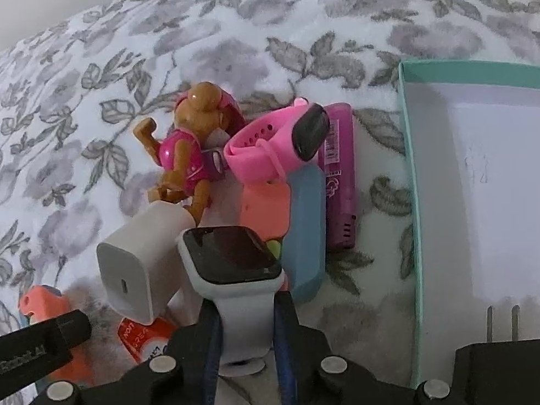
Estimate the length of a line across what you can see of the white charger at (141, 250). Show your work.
Real span ≈ 5.5 cm
Opposite edges: (127, 317), (153, 201)
Apparent span = √((153 − 127)² + (317 − 201)²) = 119 px
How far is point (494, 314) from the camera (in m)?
0.113
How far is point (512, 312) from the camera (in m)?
0.109
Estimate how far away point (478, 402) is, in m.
0.082
